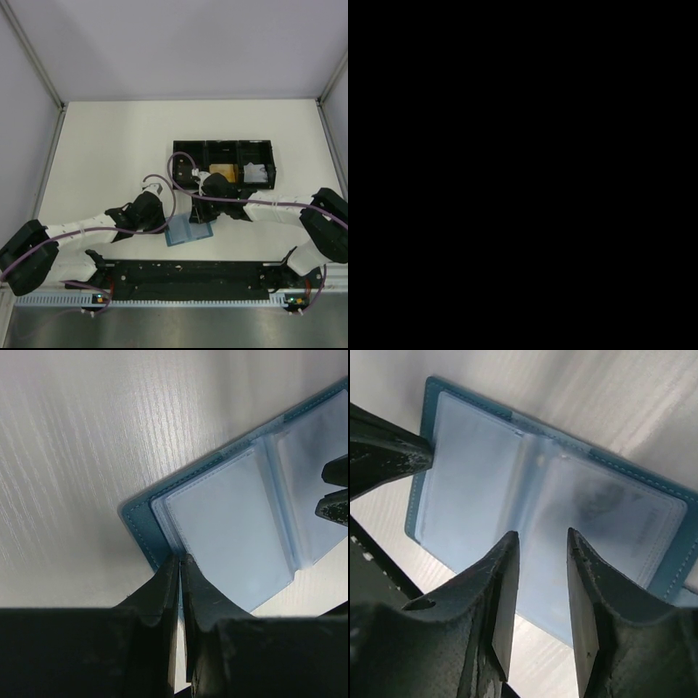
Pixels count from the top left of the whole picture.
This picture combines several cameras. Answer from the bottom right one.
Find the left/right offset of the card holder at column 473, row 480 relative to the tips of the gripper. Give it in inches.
Something like 1.5 inches left.

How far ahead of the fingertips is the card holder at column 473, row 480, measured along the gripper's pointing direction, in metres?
0.039 metres ahead.

